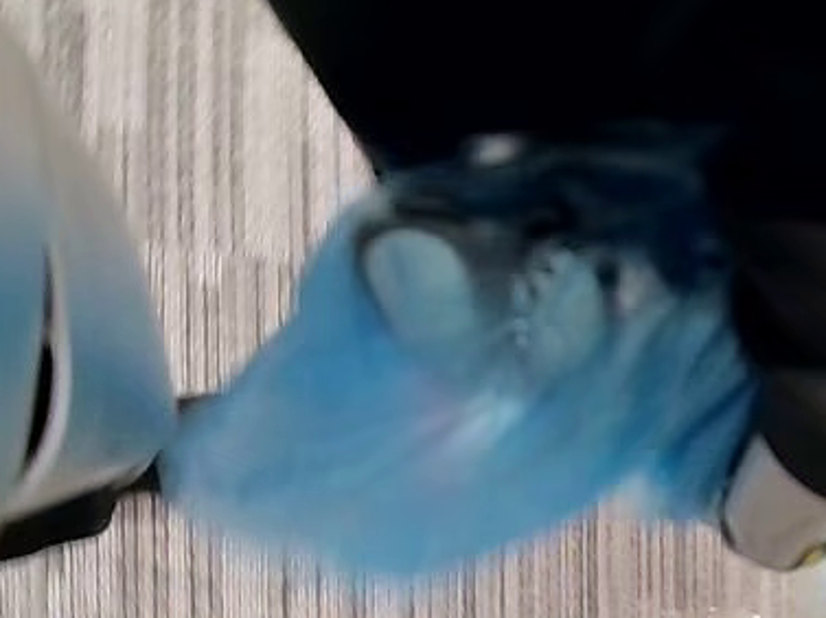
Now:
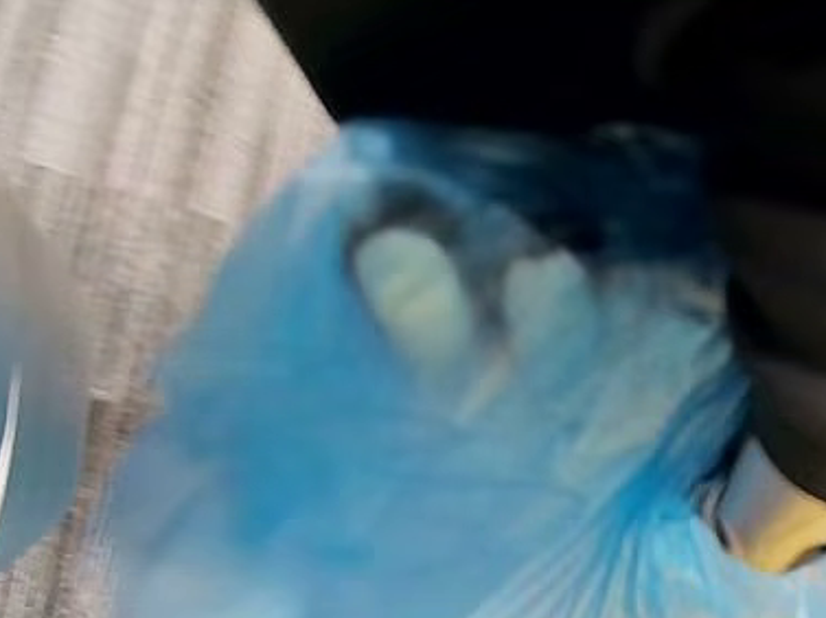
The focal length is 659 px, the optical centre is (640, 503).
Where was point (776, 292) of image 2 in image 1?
on the gripper
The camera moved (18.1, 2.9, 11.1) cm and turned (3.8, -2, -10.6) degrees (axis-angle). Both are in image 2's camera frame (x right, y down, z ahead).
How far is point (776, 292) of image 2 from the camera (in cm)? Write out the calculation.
Same point in image 1: it moves with the camera, so can't triangulate
Depth by eye ≈ 6.1 cm
